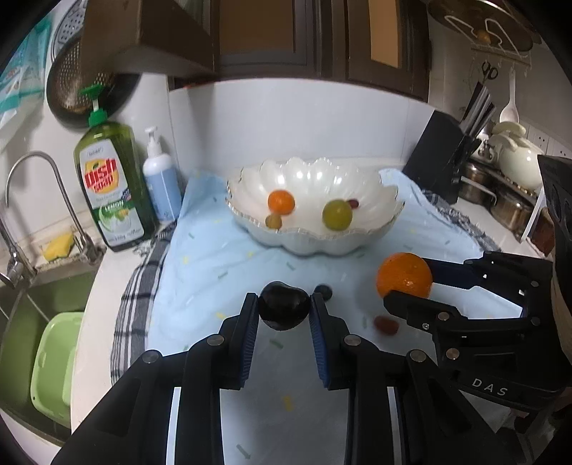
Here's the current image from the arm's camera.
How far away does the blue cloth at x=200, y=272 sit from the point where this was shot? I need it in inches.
11.1 inches
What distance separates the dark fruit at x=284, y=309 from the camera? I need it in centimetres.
11.2 centimetres
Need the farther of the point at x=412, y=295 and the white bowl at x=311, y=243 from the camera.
the white bowl at x=311, y=243
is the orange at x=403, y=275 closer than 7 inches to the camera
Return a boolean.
true
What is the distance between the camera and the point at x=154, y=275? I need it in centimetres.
26.9 centimetres
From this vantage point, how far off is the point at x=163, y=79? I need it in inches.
10.8 inches
